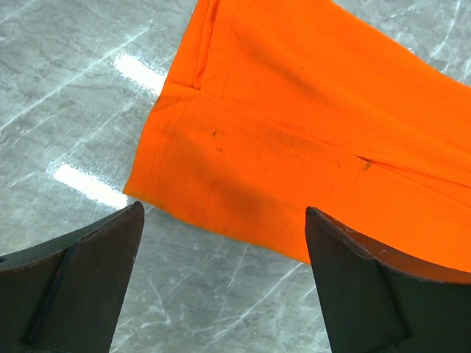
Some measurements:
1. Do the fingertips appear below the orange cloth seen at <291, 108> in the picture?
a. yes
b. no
a
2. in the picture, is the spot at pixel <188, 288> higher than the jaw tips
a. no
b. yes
a
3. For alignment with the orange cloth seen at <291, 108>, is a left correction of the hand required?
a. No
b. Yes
a
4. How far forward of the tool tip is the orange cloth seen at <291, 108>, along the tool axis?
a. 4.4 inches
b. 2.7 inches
a
